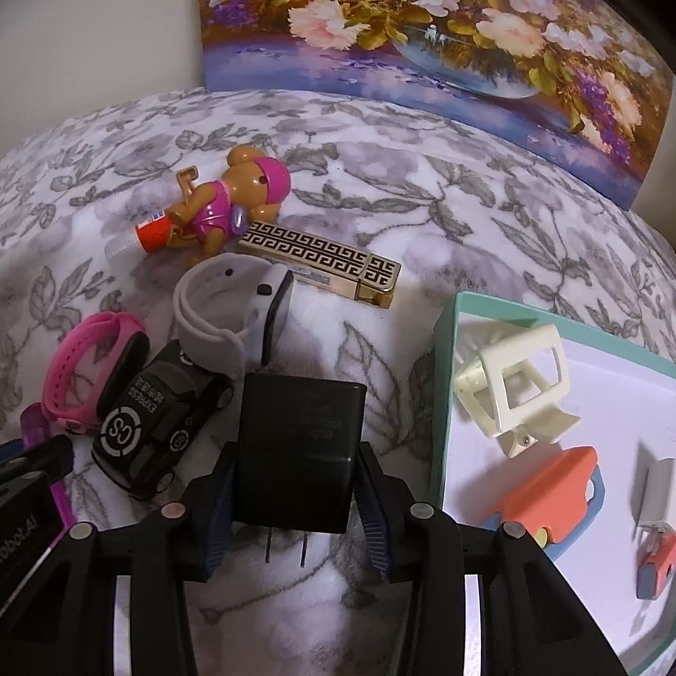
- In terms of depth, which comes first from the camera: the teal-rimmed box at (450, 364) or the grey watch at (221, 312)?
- The teal-rimmed box, it seems.
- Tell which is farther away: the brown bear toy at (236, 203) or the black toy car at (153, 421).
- The brown bear toy is farther.
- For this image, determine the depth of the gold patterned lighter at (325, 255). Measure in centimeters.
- Roughly 14.4 cm.
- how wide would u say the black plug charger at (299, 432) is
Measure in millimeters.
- Somewhere near 38 mm.
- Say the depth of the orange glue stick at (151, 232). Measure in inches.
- Approximately 6.1 in.
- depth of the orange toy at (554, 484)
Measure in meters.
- 0.090 m or so.
